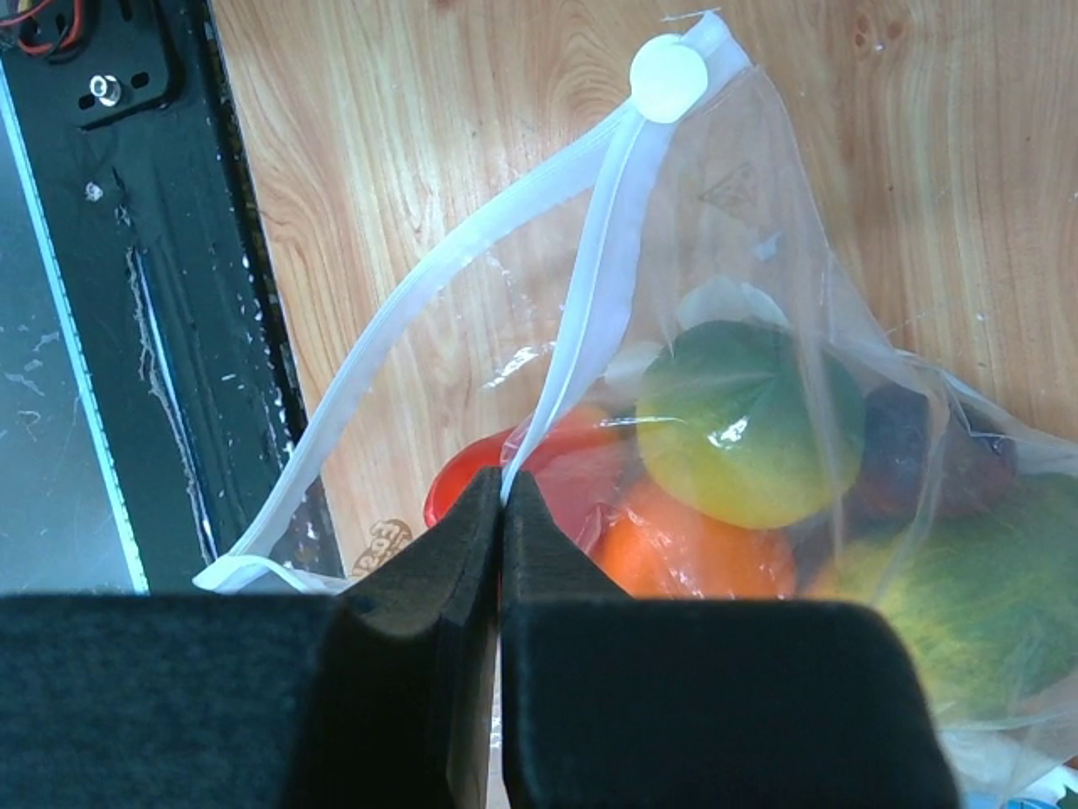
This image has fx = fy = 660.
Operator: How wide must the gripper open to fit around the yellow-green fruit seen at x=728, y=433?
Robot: 82 mm
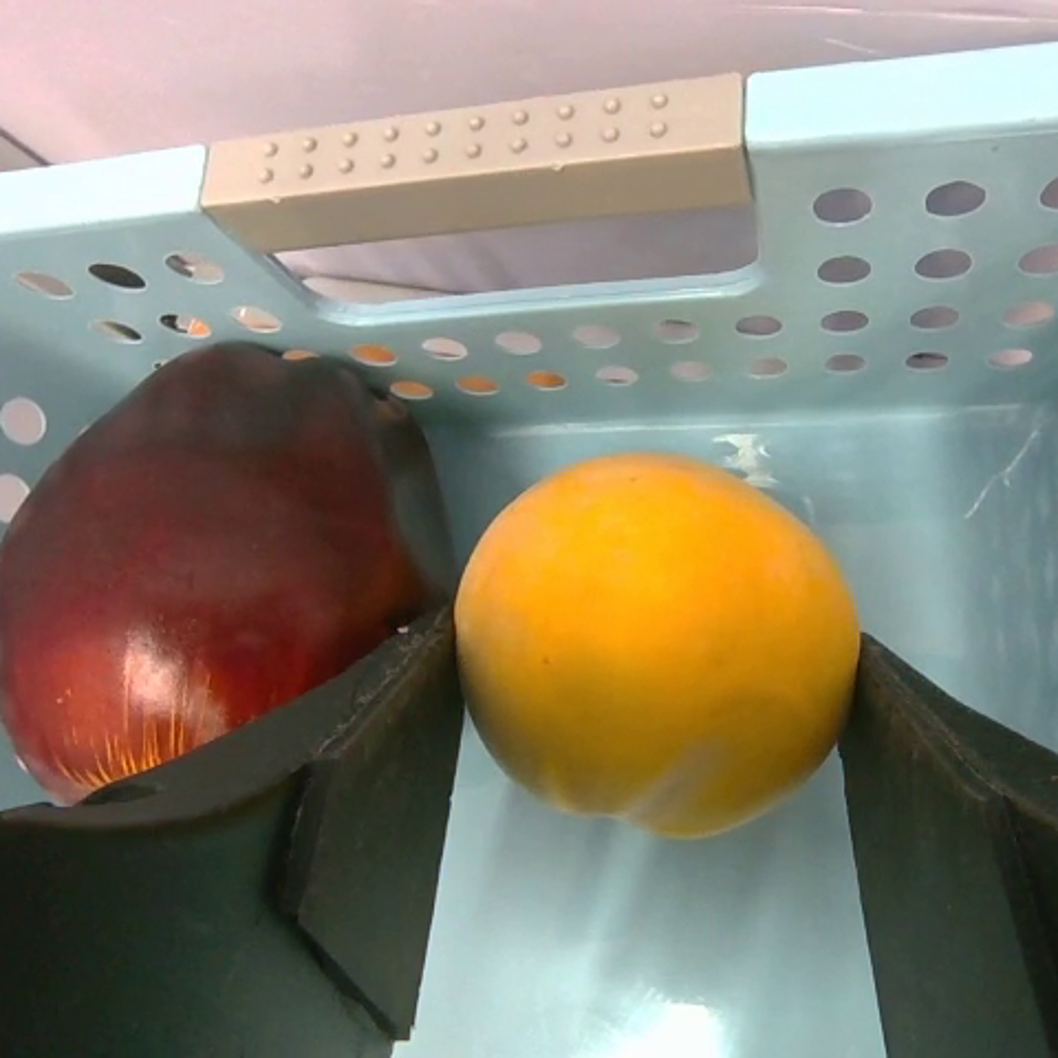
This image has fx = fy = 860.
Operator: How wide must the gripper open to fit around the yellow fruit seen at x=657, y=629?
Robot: 58 mm
